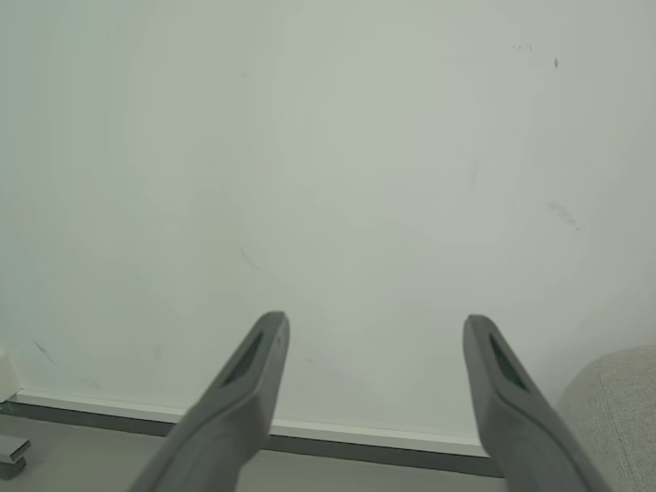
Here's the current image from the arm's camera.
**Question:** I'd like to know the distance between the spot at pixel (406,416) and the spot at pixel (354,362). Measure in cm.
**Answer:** Approx. 12.7 centimetres

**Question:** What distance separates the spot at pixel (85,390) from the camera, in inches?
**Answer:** Approx. 35.0 inches

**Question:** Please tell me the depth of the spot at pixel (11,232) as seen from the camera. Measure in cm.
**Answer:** Approx. 80.1 centimetres

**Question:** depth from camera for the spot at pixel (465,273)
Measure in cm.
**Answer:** Approx. 57.1 centimetres

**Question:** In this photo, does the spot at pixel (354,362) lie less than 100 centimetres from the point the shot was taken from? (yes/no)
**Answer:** Yes

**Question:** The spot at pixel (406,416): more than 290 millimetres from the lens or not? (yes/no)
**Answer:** Yes

